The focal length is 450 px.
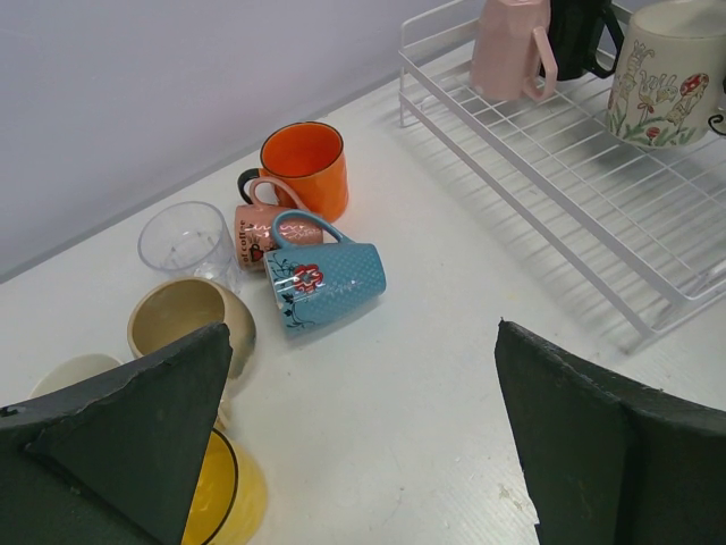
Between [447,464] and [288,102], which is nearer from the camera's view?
[447,464]

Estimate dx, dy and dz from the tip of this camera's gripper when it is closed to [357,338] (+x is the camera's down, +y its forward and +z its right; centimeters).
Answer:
(4.3, 28.9, -0.6)

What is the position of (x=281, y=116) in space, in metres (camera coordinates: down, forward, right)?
(-0.229, 0.633, -0.116)

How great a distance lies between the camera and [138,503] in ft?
0.30

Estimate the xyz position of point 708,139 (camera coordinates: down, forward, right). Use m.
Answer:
(-0.170, 0.542, 0.425)

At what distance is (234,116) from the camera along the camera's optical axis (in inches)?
23.22

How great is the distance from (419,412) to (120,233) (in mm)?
418

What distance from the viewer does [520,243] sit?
48.4 cm

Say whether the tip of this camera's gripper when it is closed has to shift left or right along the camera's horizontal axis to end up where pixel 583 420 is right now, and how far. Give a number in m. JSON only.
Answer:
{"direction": "right", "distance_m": 0.045}

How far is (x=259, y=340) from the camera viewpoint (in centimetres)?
44.8

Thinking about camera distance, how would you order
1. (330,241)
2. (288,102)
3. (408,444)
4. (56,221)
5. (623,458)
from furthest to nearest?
(288,102) > (56,221) > (330,241) > (408,444) > (623,458)

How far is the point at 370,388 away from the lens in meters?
0.41

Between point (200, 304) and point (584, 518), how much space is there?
36.7 cm

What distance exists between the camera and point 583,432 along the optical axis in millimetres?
90

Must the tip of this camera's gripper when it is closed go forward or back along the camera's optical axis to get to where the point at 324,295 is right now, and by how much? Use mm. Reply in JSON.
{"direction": "forward", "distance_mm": 245}

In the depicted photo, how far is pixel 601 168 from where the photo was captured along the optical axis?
53.2cm

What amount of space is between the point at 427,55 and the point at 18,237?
0.60 metres

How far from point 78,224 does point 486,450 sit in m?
0.54

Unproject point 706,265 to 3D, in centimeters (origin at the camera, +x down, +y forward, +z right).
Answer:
(-1.2, 44.9, 35.0)

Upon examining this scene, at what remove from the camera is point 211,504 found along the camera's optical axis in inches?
14.15

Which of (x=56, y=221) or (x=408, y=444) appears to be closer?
(x=408, y=444)

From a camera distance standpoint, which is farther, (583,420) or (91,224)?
(91,224)

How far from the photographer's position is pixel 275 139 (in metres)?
0.49

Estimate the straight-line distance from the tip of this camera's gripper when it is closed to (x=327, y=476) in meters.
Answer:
0.27

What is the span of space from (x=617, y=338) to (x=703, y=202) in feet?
0.70

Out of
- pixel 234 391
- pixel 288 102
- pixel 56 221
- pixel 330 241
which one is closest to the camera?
pixel 234 391

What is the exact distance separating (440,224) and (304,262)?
0.610 feet
